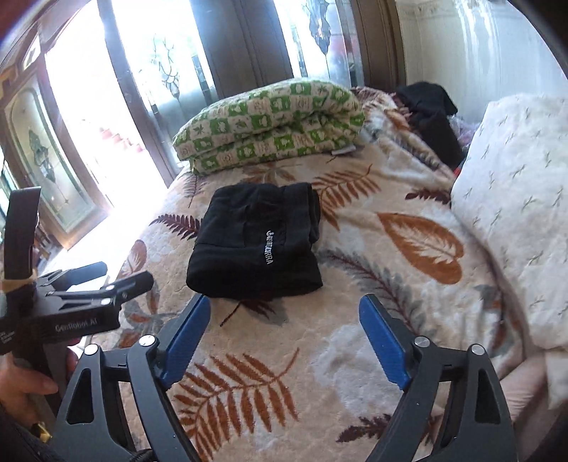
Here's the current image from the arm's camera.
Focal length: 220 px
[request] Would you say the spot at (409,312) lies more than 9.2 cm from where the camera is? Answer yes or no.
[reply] yes
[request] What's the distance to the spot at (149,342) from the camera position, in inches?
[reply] 2.9 in
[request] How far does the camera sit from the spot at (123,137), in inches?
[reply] 112.6 in
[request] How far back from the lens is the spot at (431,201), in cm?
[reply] 33.0 cm
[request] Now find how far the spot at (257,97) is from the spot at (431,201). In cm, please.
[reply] 41.2 cm
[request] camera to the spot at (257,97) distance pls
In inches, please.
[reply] 16.0 in
